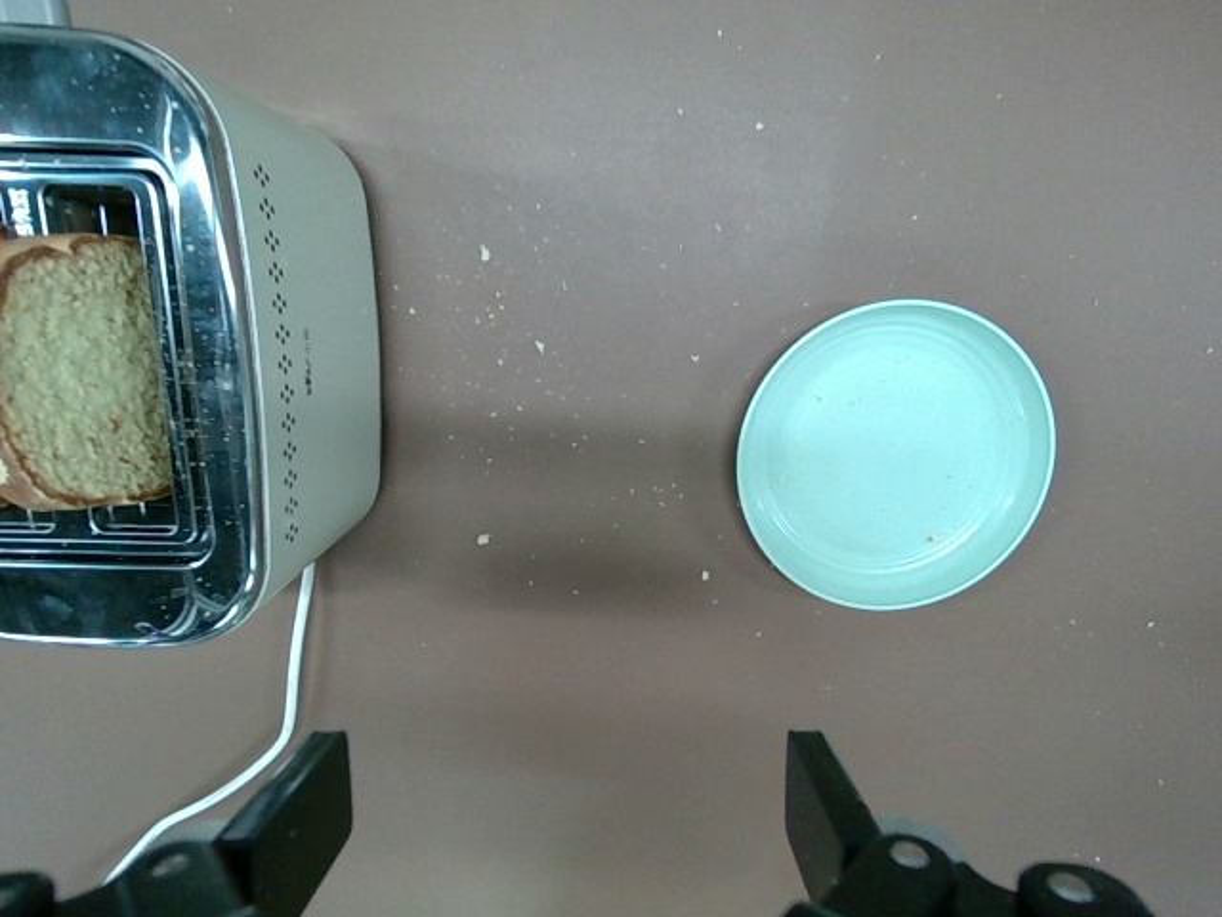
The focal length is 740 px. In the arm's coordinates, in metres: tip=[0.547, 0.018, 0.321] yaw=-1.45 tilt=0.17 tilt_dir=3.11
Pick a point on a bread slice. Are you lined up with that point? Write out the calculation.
Bread slice: pixel (81, 373)
Spot straight below the gripper: (614, 432)
Gap right in the picture: about -0.197 m
Gap up in the picture: about 0.069 m
Picture right, in the arm's axes = (cos(yaw), sin(yaw)) = (cos(-1.45), sin(-1.45)) = (0.121, -0.993)
Picture up, in the arm's axes = (-sin(yaw), cos(yaw)) = (0.993, 0.121)
Move = gap right * picture right + gap up * picture up = -0.197 * (0.121, -0.993) + 0.069 * (0.993, 0.121) = (0.045, 0.204) m
Goal = tip + move = (0.547, 0.018) + (0.045, 0.204) = (0.592, 0.222) m
Distance to move = sqrt(0.045^2 + 0.204^2) = 0.209 m
Lined up (within 0.02 m)? 0.209 >= 0.02, so no
